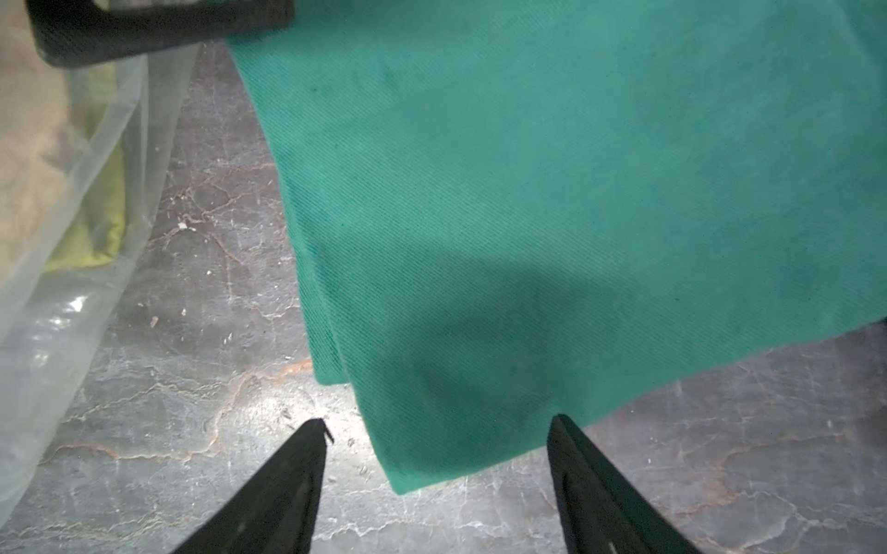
For this image, determine the depth of the cloth at <583, 189>. In centimeters, please. Number only.
Answer: 13.1
Does the hand's line of travel pass the cloth at <583, 189> at a distance of 5 cm or less? Return a boolean.
Answer: false
